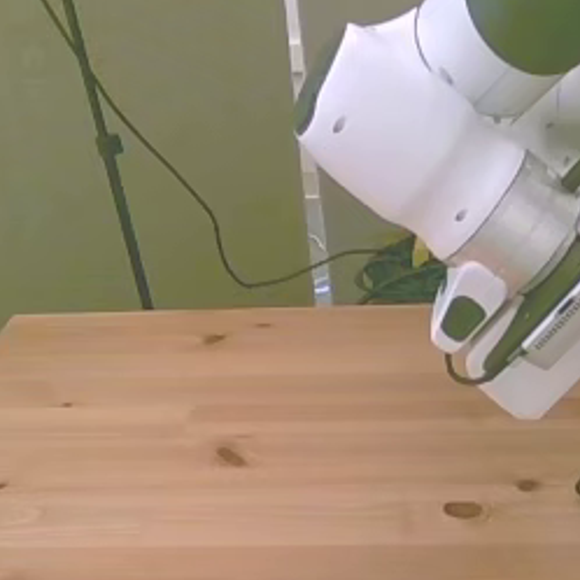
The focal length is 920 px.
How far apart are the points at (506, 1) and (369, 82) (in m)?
0.086
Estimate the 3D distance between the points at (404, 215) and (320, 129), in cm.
6.9
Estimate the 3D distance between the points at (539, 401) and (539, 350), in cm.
3.9
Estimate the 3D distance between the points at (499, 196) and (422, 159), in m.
0.054
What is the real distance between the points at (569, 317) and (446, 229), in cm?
10.4
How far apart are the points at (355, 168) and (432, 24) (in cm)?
10.3
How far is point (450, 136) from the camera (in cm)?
52.4
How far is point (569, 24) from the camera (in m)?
0.496
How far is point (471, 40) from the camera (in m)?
0.527
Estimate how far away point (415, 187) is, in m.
0.529
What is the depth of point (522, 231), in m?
0.539
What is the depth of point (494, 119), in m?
0.576
